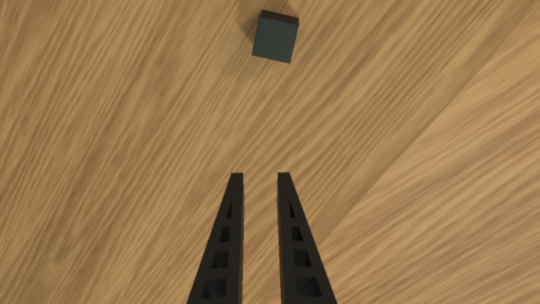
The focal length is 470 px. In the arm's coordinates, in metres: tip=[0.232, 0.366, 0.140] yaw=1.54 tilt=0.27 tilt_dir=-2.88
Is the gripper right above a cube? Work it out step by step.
Cube: at (275, 36)
Where the gripper would land: (275, 87)
Gap right in the picture: about 0.000 m
Gap up in the picture: about 0.032 m
Picture right, in the arm's axes = (cos(yaw), sin(yaw)) = (cos(1.54), sin(1.54)) = (0.031, 1.000)
Picture up, in the arm's axes = (-sin(yaw), cos(yaw)) = (-1.000, 0.031)
Move = gap right * picture right + gap up * picture up = 0.000 * (0.031, 1.000) + 0.032 * (-1.000, 0.031) = (-0.032, 0.001) m
New position = tip + move = (0.232, 0.366) + (-0.032, 0.001) = (0.200, 0.367) m
Length of the move = sqrt((-0.032)^2 + 0.001^2) = 0.032 m
Lined up (within 0.02 m)? 0.032 >= 0.02, so no
